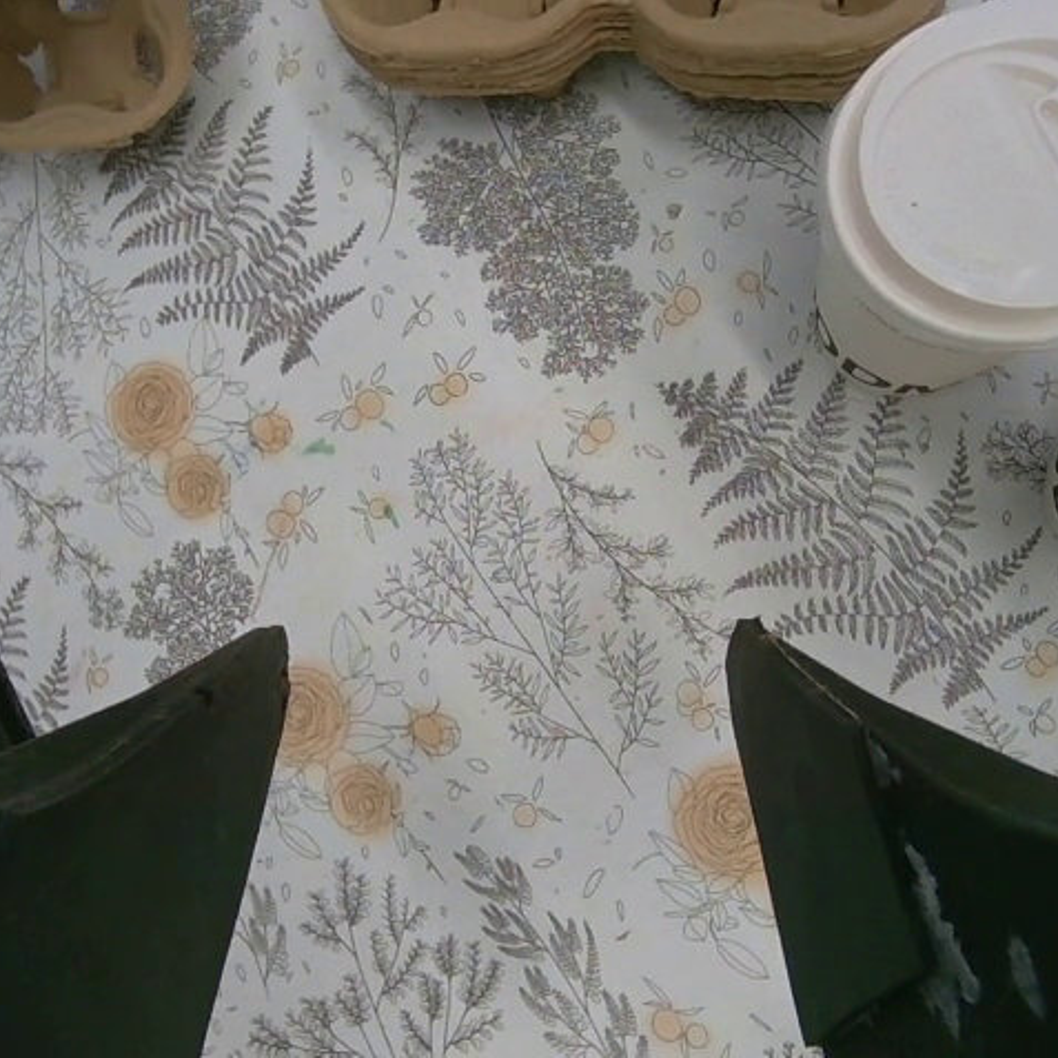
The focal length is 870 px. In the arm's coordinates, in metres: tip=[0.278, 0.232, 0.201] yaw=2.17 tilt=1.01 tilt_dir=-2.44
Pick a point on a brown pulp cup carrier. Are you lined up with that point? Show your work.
Brown pulp cup carrier: at (753, 47)
Where the gripper would land if it went straight down: (596, 650)
Offset right in the picture ≈ 0.059 m
Offset up in the picture ≈ 0.187 m
Picture right, in the arm's axes = (cos(yaw), sin(yaw)) = (cos(2.17), sin(2.17)) = (-0.564, 0.826)
Picture up, in the arm's axes = (-sin(yaw), cos(yaw)) = (-0.826, -0.564)
Move = offset right · picture right + offset up · picture up = 0.059 · (-0.564, 0.826) + 0.187 · (-0.826, -0.564) = (-0.188, -0.057) m
New position = tip + move = (0.278, 0.232) + (-0.188, -0.057) = (0.090, 0.175) m
Length of the move = √((-0.188)² + (-0.057)²) = 0.196 m
Lined up (within 0.02 m)? 0.196 ≥ 0.02, so no
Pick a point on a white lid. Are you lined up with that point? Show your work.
White lid: at (1039, 136)
Where the gripper would land if it went straight down: (596, 650)
Offset right in the picture ≈ 0.120 m
Offset up in the picture ≈ 0.122 m
Picture right, in the arm's axes = (cos(yaw), sin(yaw)) = (cos(2.17), sin(2.17)) = (-0.564, 0.826)
Picture up, in the arm's axes = (-sin(yaw), cos(yaw)) = (-0.826, -0.564)
Move = offset right · picture right + offset up · picture up = 0.120 · (-0.564, 0.826) + 0.122 · (-0.826, -0.564) = (-0.168, 0.030) m
New position = tip + move = (0.278, 0.232) + (-0.168, 0.030) = (0.110, 0.262) m
Length of the move = √((-0.168)² + 0.030²) = 0.171 m
Lined up (within 0.02 m)? 0.171 ≥ 0.02, so no
